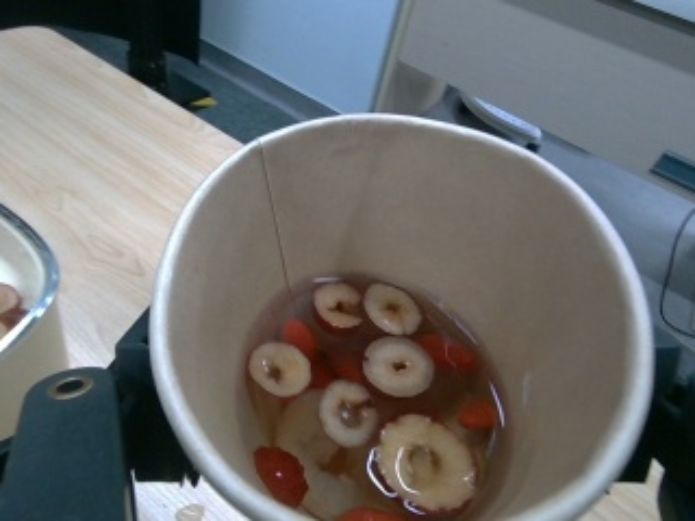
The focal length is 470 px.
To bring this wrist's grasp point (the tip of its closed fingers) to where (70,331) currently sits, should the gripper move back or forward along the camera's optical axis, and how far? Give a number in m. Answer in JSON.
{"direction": "forward", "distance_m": 0.190}

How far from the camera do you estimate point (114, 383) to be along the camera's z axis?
0.067m

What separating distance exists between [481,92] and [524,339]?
1402 millimetres

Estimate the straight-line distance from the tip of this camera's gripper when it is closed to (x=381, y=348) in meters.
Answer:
0.015

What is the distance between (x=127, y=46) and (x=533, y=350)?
193.1 cm

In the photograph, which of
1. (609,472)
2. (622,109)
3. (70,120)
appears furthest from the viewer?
(622,109)

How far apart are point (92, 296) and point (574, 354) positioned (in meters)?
0.326

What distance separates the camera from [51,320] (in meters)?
0.179

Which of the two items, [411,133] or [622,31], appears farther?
[622,31]

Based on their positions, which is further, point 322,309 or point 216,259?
point 322,309

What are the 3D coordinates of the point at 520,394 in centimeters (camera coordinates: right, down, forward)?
(3.5, 2.7, 9.7)

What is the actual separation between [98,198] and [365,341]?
35.6 cm

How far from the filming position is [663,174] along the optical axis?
119.5 centimetres

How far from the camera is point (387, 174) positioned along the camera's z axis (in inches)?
4.26

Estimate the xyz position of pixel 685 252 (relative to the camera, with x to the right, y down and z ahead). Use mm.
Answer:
(1129, -26, 1602)

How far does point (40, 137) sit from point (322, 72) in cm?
131.0

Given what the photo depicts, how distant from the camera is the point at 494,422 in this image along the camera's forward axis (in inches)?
3.96

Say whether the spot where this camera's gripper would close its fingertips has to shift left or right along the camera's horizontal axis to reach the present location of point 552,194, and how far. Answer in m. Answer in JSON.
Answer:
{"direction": "right", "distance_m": 0.032}

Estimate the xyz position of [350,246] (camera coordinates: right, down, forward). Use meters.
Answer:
(0.001, -0.004, 0.125)

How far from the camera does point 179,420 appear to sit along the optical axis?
2.37 inches

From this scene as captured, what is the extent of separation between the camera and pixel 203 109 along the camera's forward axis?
64.13 inches

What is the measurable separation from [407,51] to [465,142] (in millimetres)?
1465

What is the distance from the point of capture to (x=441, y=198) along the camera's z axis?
4.28 inches

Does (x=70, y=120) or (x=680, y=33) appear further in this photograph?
(x=680, y=33)

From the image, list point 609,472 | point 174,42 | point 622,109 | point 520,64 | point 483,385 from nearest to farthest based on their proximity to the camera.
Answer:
point 609,472
point 483,385
point 622,109
point 520,64
point 174,42

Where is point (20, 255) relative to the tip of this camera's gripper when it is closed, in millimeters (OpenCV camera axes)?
(-142, -9, 80)

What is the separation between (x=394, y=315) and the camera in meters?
0.124
